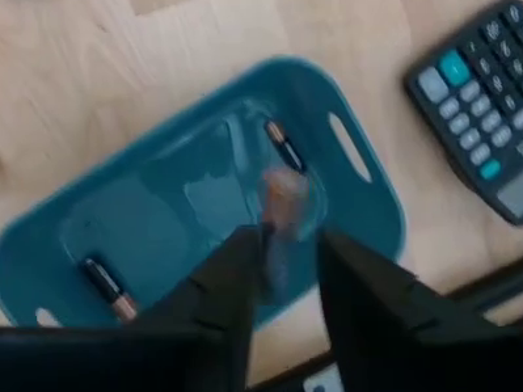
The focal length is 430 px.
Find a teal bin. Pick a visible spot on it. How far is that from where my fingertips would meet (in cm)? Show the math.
Where the fingertips would meet: pixel (290, 239), depth ≈ 10.9 cm
Teal bin: pixel (148, 211), depth ≈ 29.0 cm
Ahead = object depth − fingertip depth = 29.0 − 10.9 = 18.1 cm
Right of the fingertips ≈ -7.9 cm
Down from the fingertips ≈ 1.2 cm
Distance = √(ahead² + right² + down²) = √(18.1² + (-7.9)² + 1.2²) = 19.8 cm
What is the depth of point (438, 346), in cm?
5.2
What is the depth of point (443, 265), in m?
0.35
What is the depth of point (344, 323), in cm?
8.4
